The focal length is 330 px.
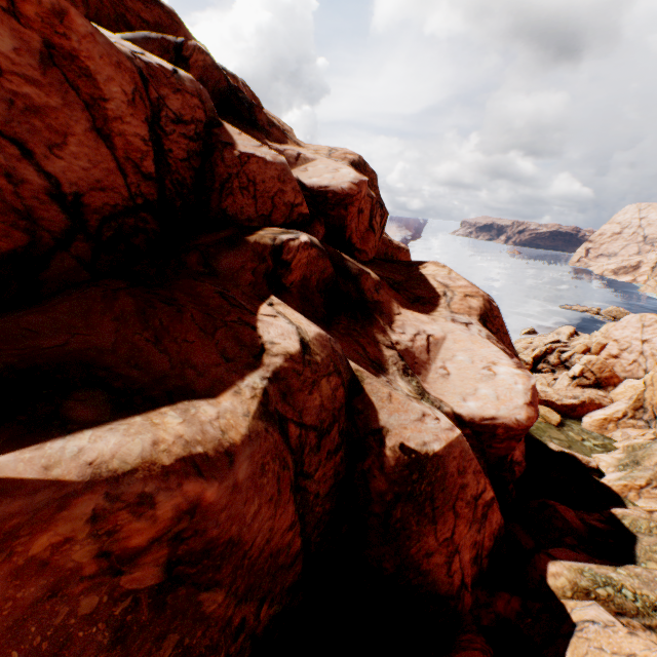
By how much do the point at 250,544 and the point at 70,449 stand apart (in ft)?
13.8

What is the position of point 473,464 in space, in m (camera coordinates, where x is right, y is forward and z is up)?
(5.28, 11.95, -4.95)

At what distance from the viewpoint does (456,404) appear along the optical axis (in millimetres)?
14602

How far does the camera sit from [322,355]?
1100 centimetres

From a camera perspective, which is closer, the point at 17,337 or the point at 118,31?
the point at 17,337

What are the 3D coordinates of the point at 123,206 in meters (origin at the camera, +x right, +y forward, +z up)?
(-8.73, 14.01, 5.19)

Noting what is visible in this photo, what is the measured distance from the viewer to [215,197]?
53.8ft

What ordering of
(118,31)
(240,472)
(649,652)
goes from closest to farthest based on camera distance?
(240,472), (649,652), (118,31)

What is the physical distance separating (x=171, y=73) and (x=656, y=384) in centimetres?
4339

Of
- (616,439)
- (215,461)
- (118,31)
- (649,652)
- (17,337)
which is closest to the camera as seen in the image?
(215,461)

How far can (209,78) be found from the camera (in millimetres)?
20781

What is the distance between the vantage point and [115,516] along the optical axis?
15.6 ft

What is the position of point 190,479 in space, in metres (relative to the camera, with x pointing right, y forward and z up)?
(-2.28, 5.43, -2.50)

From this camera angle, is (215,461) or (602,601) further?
(602,601)

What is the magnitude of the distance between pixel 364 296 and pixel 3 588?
617 inches

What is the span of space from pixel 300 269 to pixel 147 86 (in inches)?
403

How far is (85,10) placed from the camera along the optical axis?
19406 millimetres

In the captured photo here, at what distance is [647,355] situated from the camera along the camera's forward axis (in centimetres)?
3519

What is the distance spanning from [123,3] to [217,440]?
2914cm

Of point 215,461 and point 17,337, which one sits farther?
point 17,337

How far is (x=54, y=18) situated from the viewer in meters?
10.8

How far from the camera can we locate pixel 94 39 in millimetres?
11688

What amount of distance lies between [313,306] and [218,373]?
287 inches
